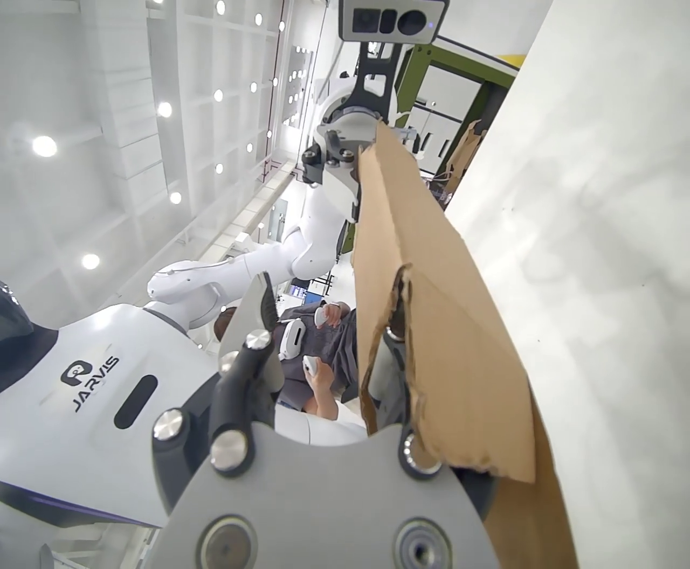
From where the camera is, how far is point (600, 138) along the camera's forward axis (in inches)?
9.79

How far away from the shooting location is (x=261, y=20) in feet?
17.257

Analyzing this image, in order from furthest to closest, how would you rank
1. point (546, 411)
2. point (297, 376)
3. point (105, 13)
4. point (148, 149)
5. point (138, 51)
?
1. point (148, 149)
2. point (138, 51)
3. point (105, 13)
4. point (297, 376)
5. point (546, 411)

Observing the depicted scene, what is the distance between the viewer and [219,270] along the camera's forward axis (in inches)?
21.12

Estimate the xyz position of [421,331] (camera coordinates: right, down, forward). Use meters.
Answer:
(0.023, 0.016, 0.068)

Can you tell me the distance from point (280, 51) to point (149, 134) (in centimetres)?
413.7

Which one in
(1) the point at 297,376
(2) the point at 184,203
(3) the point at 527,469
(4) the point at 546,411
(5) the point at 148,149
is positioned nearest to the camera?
(3) the point at 527,469

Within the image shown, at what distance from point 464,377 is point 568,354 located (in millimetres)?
264

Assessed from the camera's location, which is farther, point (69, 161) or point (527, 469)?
point (69, 161)

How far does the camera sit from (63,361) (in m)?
0.302

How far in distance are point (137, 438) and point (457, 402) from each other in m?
0.404

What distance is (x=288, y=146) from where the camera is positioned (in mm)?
7133

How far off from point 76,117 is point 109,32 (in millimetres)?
1220

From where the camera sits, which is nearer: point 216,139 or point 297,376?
point 297,376

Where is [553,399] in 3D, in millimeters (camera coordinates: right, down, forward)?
(222, 128, 237)

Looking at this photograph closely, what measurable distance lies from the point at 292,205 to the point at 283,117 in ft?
8.199

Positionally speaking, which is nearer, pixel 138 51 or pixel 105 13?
pixel 105 13

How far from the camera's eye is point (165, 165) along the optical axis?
471.9 cm

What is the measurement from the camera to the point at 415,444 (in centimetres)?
5.8

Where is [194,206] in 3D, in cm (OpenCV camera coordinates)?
(-303.4, -142.6, 548.6)

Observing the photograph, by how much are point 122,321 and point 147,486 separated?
230 millimetres

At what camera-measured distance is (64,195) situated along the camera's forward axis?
3.260 m

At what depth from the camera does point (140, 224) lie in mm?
4458
